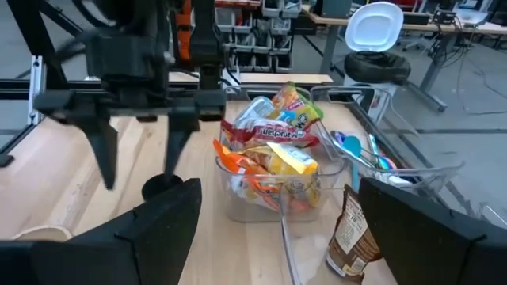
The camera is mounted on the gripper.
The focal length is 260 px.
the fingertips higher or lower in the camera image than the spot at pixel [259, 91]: lower
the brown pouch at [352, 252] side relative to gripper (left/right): right
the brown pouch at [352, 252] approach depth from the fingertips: 13.2 centimetres
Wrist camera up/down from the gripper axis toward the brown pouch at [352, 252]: down
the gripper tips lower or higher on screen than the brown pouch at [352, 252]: higher
